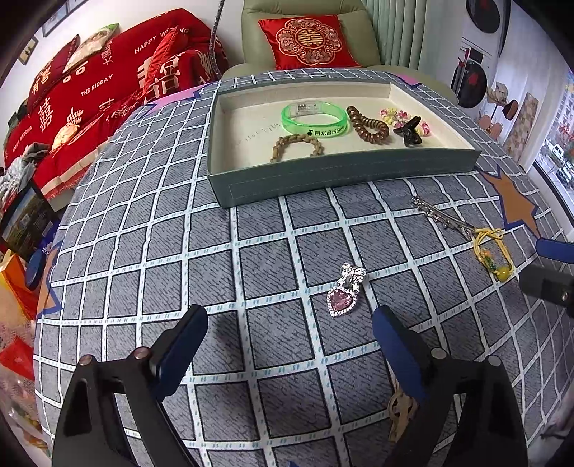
Prompt: Find the distance between the pink heart stone seen at (341, 299) and the camera. Use a full sentence.
Response: The depth of the pink heart stone seen at (341, 299) is 12.1 centimetres.

Prompt: Estimate the pink heart stone seen at (341, 299)'s real width, not how big it looks in the image. Use a full sentence.
Response: From the image, the width of the pink heart stone seen at (341, 299) is estimated at 1.3 centimetres.

